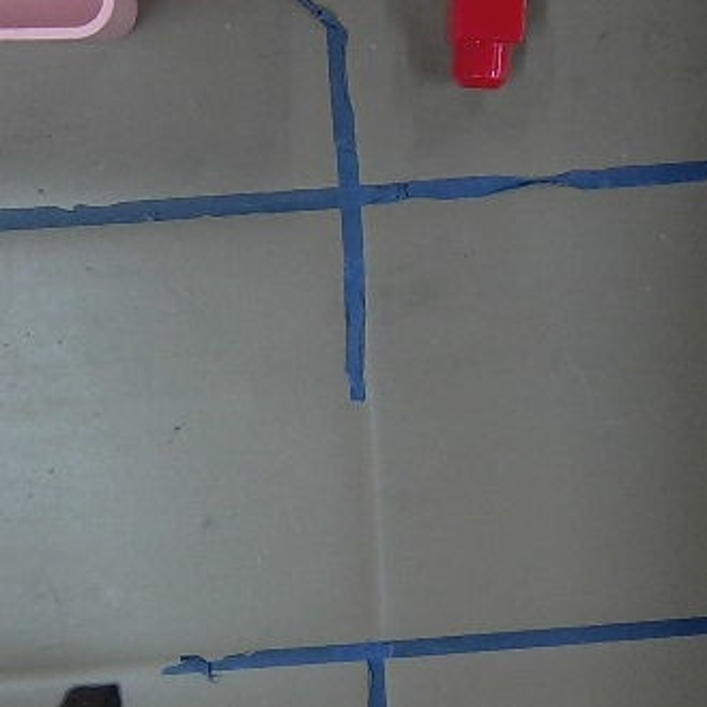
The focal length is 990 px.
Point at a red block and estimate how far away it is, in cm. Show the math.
Position in the image: (488, 13)
Endpoints: (450, 16), (525, 22)
Apparent span = √((525 - 450)² + (22 - 16)²) = 75 px
Physical span ≈ 3.3 cm
Distance from the camera = focal length · physical span / apparent span = 990 · 3.3 / 75 = 43.6 cm
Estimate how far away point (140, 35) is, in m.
0.462
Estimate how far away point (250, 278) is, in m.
0.486
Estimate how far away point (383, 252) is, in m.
0.486
